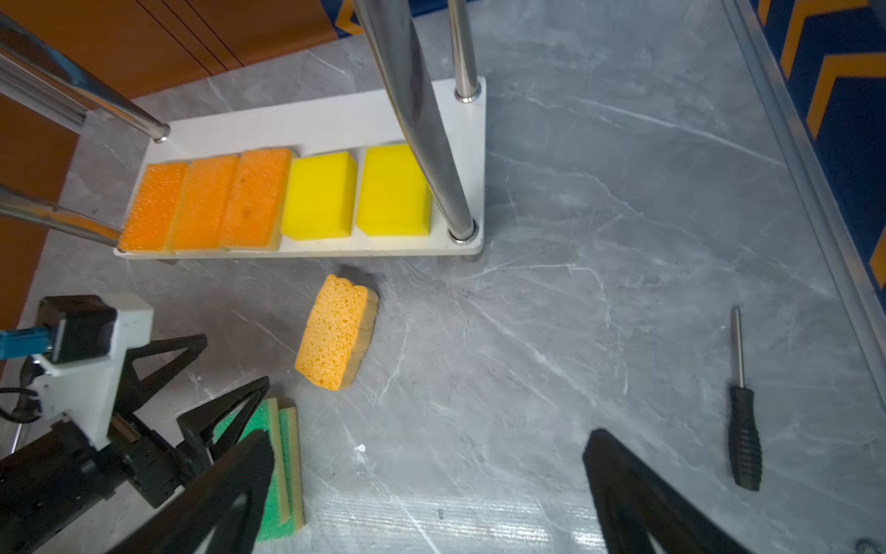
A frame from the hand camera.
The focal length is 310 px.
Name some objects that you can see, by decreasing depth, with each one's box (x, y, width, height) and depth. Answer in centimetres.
1. orange sponge: [118, 162, 70, 91], 39.0 cm
2. orange sponge: [172, 155, 67, 98], 38.5 cm
3. green sponge: [279, 407, 26, 129], 35.5 cm
4. orange sponge: [221, 148, 71, 103], 35.2 cm
5. yellow sponge: [295, 275, 83, 116], 34.9 cm
6. yellow sponge: [282, 152, 75, 88], 33.1 cm
7. yellow sponge: [356, 145, 76, 91], 30.4 cm
8. black screwdriver: [729, 306, 33, 185], 25.5 cm

